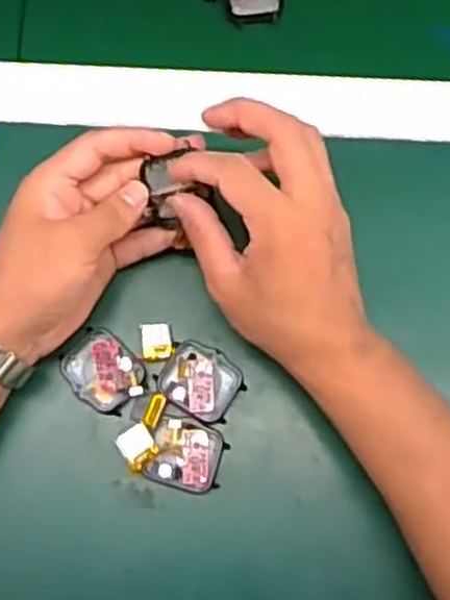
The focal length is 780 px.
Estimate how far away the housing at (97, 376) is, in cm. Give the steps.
Endpoints: (80, 333), (140, 394)
True span: about 5.0 cm
Span in the image = sqrt((140 - 80)^2 + (394 - 333)^2) = 86 px
Distance = focal length * true span / span in the image = 780 * 5.0 / 86 = 45.3 cm
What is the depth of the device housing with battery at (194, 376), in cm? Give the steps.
Endpoints: (167, 359), (231, 403)
True span: about 4.6 cm
Span in the image = sqrt((231 - 167)^2 + (403 - 359)^2) = 78 px
Distance = focal length * true span / span in the image = 780 * 4.6 / 78 = 46.0 cm
